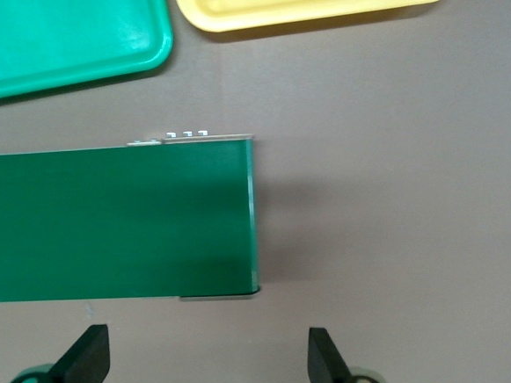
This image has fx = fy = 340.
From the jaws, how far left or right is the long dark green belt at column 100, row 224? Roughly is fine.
Left 11 centimetres
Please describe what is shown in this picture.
A dark green conveyor-like object with metallic edges lies on a greyish surface, with parts of a green tray and a yellow tray above it and two black gripper fingers at the bottom edge.
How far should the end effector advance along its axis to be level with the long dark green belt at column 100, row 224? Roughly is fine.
About 16 centimetres
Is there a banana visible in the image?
No, there is no banana visible.
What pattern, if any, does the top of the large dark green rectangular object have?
Plain, with no pattern
